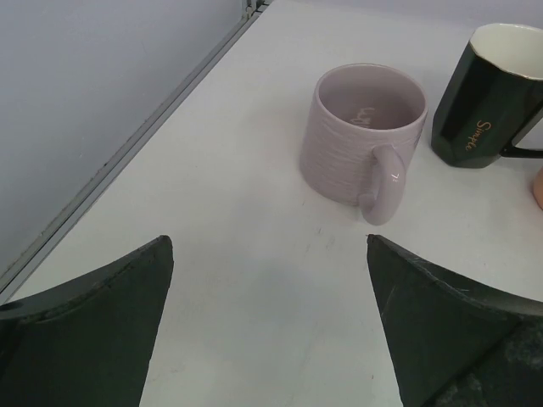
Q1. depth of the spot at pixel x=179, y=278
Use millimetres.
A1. Roughly 257 millimetres.

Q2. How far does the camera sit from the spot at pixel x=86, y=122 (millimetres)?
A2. I'd say 340 millimetres.

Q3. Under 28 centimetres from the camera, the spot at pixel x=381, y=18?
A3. nope

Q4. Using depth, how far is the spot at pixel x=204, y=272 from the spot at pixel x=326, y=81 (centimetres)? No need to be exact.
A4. 18 centimetres or so.

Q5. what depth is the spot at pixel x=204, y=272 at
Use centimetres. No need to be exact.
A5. About 26 centimetres.

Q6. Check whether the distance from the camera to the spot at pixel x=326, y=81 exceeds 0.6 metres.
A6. nope

